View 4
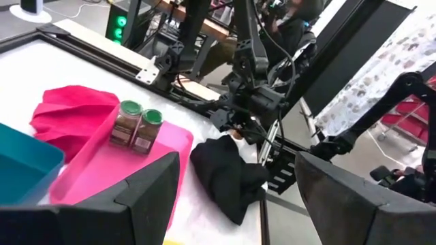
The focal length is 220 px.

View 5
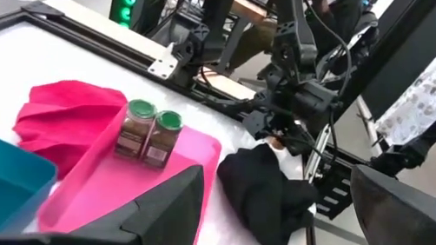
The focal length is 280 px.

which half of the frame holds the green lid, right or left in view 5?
left
